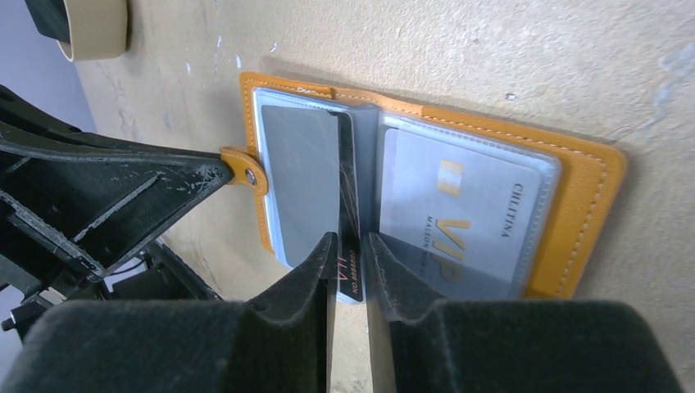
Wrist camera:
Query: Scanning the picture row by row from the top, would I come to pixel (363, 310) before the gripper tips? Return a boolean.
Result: false
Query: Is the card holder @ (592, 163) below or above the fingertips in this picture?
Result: above
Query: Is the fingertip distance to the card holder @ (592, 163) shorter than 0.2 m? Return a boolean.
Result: true
